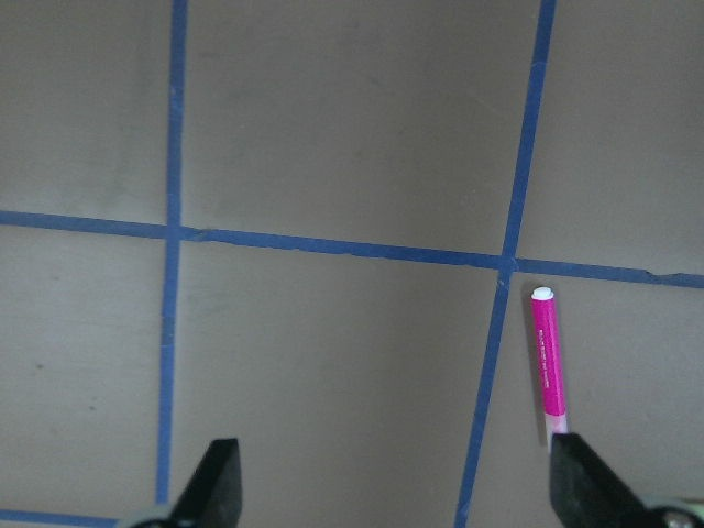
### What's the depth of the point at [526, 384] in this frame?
386 mm

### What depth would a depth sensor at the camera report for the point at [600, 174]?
354 mm

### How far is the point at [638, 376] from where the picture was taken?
386 mm

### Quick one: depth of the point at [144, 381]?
381 mm

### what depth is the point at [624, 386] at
387 mm

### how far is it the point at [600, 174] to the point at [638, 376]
157 mm

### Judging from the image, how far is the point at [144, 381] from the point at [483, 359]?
253 mm

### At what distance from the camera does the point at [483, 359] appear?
381 mm

